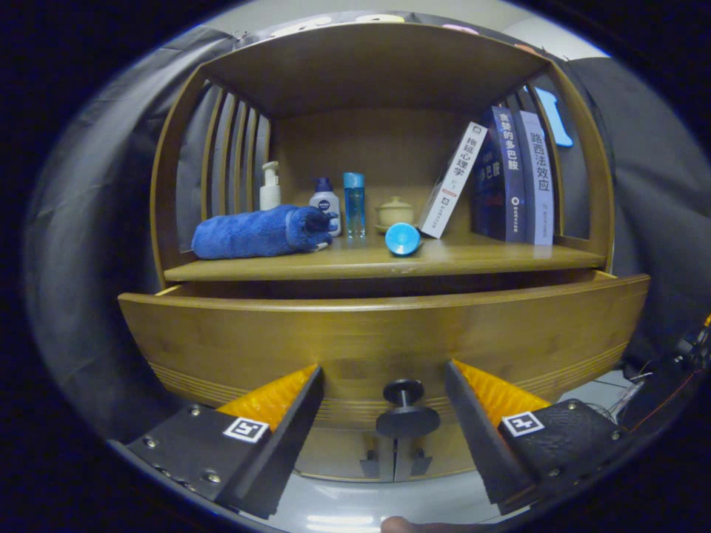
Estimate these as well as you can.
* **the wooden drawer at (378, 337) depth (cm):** 13.0
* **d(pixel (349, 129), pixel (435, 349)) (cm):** 56.3
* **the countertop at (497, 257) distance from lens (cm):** 20.6
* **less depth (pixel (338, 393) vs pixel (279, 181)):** pixel (338, 393)
